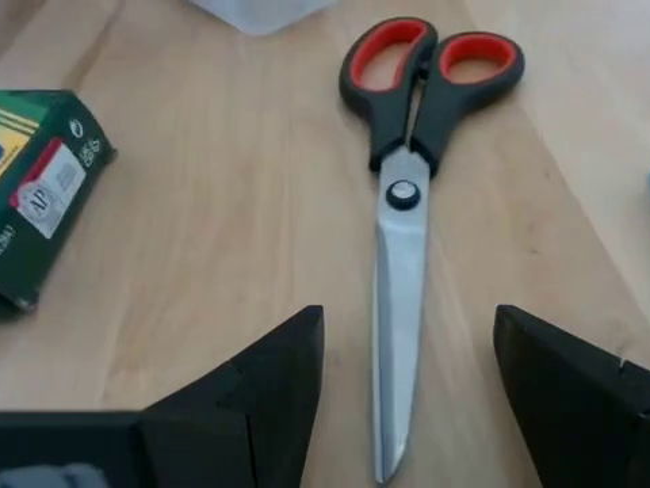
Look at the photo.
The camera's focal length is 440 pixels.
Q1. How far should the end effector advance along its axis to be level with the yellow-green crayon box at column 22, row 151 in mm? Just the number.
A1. 30

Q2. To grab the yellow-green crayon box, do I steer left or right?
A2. left

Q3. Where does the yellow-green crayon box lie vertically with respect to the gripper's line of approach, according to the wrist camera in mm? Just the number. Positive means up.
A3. +38

